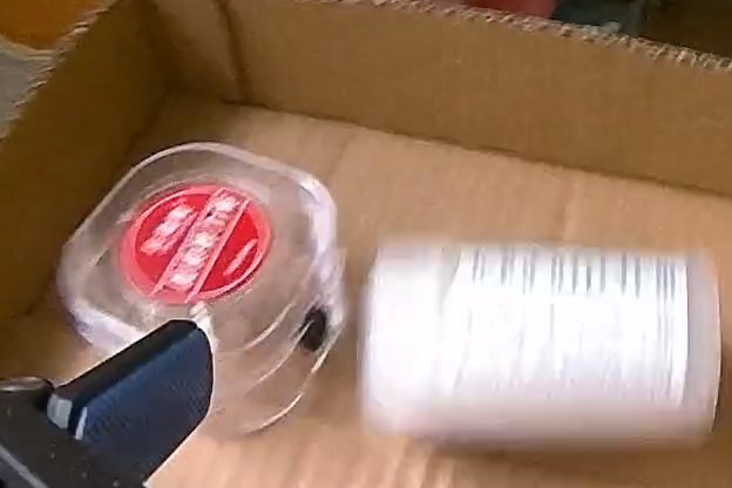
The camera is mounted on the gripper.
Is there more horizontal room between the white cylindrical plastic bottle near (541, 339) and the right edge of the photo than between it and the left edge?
No.
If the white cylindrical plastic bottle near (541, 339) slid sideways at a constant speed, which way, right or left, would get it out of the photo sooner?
Right.
